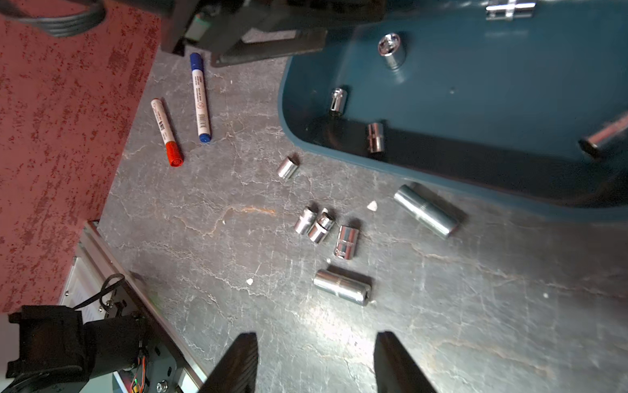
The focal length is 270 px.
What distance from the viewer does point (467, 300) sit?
0.641 feet

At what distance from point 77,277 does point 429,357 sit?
65.1 cm

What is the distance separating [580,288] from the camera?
0.167 m

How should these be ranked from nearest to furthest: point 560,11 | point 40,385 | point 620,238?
point 620,238, point 560,11, point 40,385

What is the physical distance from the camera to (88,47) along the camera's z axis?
487mm

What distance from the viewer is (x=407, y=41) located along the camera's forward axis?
24.5 centimetres

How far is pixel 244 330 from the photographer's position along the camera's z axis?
0.297m

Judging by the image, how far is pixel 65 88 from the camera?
0.479 m

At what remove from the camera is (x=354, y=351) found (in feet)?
0.759

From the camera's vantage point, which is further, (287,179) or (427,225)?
(287,179)

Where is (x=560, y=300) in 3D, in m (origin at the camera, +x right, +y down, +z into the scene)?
(0.152, 0.060, 0.170)

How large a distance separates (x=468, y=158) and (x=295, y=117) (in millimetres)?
142

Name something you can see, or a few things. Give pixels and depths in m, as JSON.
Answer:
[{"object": "red marker", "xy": [167, 133], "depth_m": 0.422}, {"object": "blue marker", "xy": [198, 96], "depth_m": 0.391}]

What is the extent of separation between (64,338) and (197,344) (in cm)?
13.7

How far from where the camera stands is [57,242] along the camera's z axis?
53.8 centimetres

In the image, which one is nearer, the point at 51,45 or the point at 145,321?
the point at 145,321

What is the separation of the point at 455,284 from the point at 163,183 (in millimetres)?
419

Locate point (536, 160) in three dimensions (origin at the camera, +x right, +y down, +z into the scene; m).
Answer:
(0.148, -0.023, 0.184)
